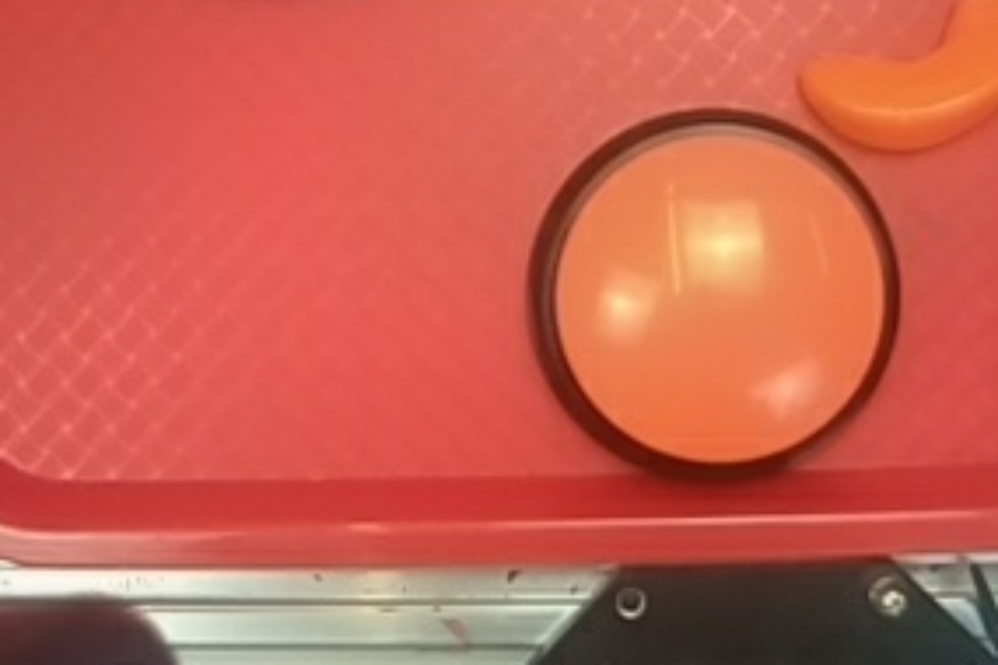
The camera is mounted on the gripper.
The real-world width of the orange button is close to 7.9 cm.
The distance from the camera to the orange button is 24.2 cm.
